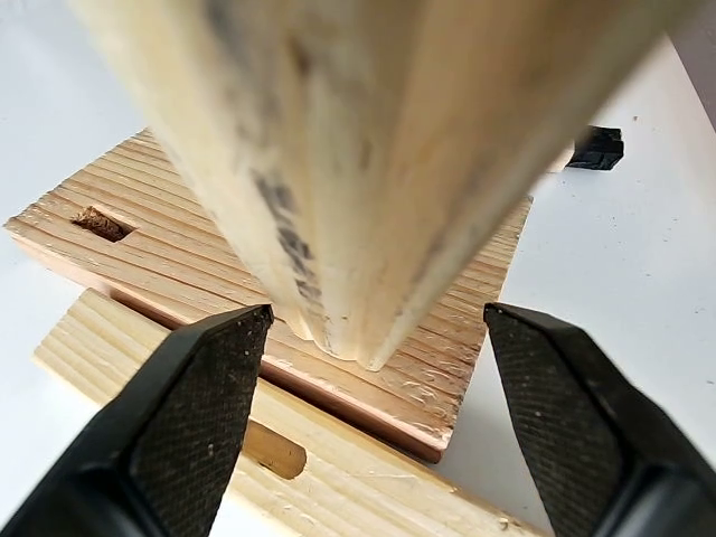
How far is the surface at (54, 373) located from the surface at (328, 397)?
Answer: 10.7 cm
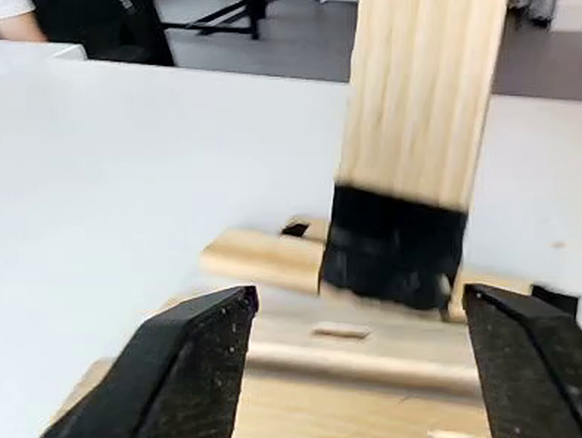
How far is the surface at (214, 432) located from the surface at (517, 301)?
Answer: 6.0 cm
